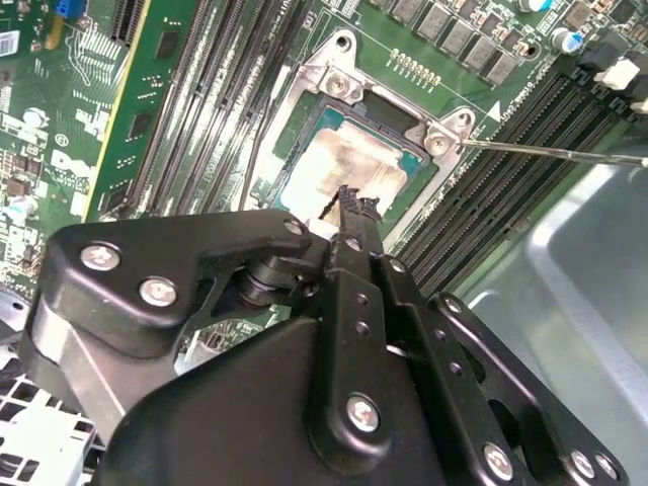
The surface at [60, 470] sits 0.217 metres from the camera.
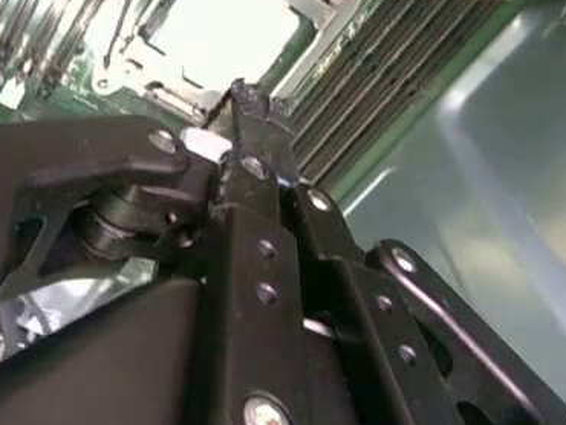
The surface at [84, 340] sits 0.069 metres from the camera.
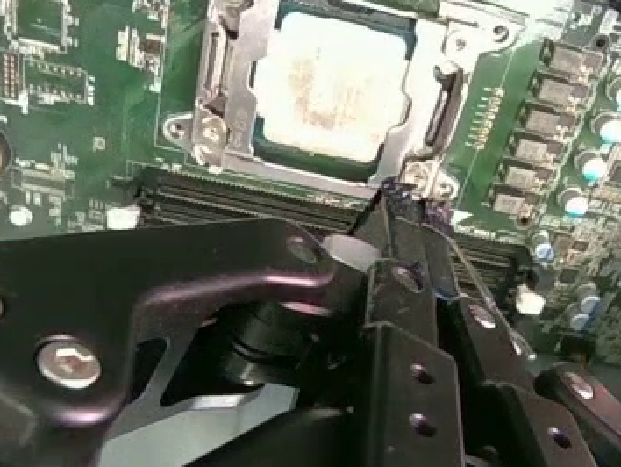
The surface at [197, 273] sits 0.093 metres from the camera.
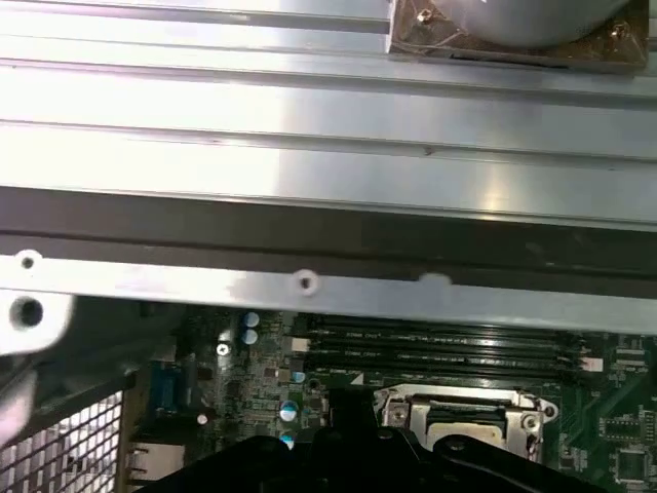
The surface at [110, 45] sits 0.254 metres from the camera.
